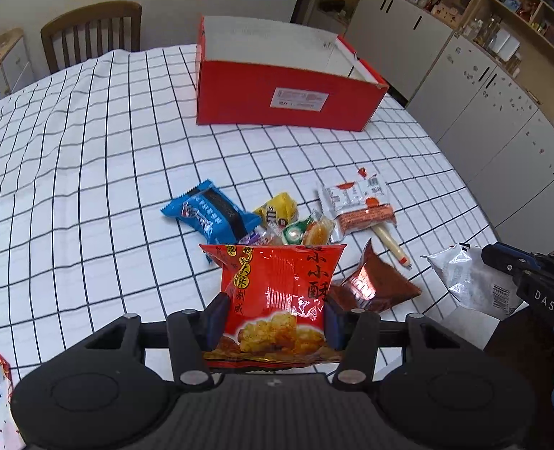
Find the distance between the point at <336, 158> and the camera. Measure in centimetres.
About 38.1 centimetres
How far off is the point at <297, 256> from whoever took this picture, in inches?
About 5.7 inches
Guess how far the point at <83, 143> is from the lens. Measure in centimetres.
About 29.1 centimetres
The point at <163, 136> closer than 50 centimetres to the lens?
Yes
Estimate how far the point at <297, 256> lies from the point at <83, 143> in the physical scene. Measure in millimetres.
About 343 millimetres
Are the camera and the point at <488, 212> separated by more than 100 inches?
No
